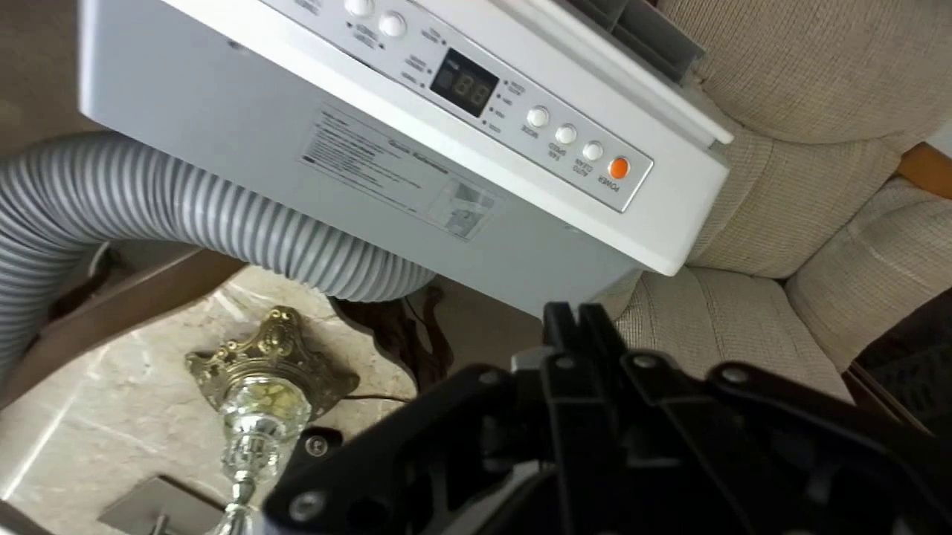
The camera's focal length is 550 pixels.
Operator: How far away does the orange power button @ 618,169 sit from the point where this was shot?
Robot: About 16.4 inches
Operator: Measured side to side, is the dark display @ 464,82 larger than 0.9 inches? (yes/no)
Robot: Yes
